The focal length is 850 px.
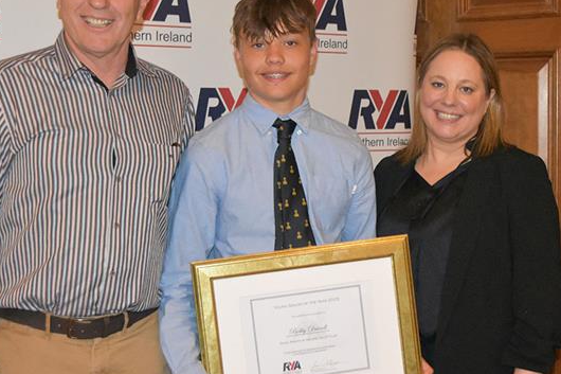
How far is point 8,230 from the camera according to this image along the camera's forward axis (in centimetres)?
217

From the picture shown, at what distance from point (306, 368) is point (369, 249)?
1.14ft

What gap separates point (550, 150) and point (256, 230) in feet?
5.87

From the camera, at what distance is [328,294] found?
221cm

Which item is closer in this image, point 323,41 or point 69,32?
point 69,32

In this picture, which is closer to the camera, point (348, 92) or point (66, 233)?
point (66, 233)

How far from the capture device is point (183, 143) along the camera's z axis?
239cm

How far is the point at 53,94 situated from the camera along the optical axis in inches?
85.9

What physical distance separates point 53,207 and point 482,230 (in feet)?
3.67

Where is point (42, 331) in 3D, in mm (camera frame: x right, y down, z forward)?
(-591, 358, 2144)

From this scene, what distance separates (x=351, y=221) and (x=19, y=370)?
96cm

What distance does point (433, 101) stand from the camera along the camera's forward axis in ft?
7.97

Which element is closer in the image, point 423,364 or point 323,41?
point 423,364

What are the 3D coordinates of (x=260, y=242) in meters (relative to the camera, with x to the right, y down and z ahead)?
(-0.05, 0.15, 2.24)

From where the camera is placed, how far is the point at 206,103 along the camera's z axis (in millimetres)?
3284

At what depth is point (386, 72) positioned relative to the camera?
3.64m

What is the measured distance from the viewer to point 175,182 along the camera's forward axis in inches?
90.5

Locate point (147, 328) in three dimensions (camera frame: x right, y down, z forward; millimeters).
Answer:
(-350, 375, 2263)

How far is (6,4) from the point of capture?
287 centimetres

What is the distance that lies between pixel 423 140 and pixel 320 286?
2.12 feet

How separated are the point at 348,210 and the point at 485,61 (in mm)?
587
